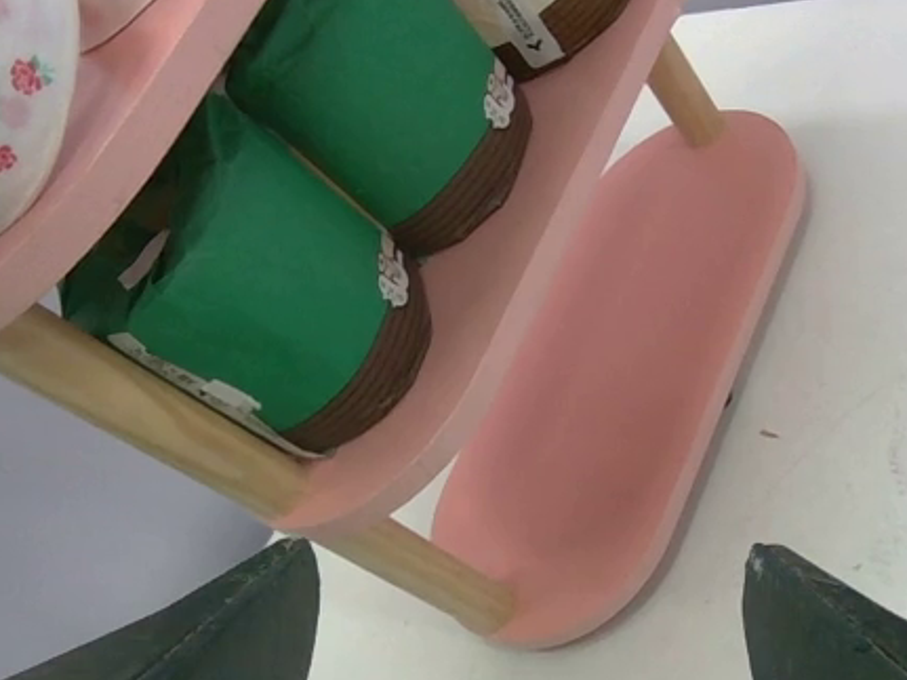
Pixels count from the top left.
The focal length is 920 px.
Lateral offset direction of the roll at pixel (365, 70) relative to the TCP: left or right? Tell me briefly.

It's left for the roll at pixel (365, 70).

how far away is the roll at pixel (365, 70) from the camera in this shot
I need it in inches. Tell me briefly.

Approximately 15.0 inches.

